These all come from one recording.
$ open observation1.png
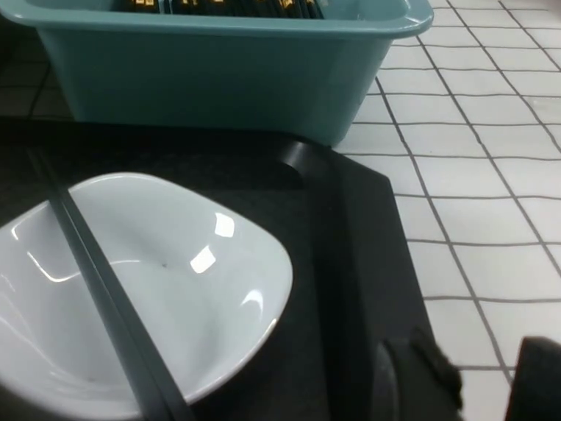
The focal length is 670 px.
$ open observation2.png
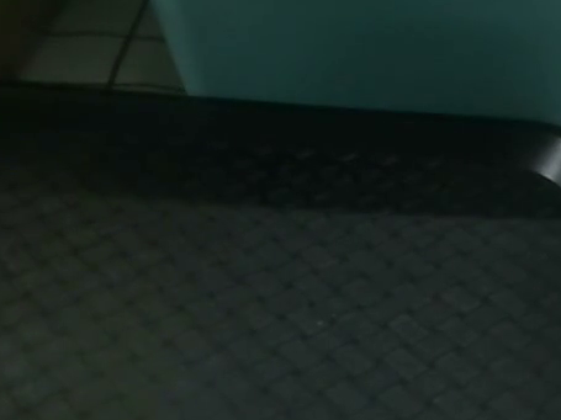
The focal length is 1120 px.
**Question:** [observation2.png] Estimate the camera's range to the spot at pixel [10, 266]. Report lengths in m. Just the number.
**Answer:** 0.343

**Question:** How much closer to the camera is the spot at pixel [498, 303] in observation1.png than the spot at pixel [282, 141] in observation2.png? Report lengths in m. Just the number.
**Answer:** 0.071

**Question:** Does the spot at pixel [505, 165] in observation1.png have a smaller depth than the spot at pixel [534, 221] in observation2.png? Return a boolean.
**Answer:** False

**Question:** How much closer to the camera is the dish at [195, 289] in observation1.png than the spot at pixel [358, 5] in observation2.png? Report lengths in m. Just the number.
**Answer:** 0.076

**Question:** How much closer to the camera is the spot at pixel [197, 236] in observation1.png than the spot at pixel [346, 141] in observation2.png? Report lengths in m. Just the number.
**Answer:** 0.082

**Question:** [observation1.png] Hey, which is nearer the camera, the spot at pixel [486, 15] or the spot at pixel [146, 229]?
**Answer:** spot at pixel [146, 229]

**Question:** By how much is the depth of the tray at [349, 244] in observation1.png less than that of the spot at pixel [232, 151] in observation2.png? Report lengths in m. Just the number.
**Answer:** 0.099

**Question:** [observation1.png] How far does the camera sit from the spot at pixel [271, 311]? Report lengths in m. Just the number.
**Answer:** 0.256

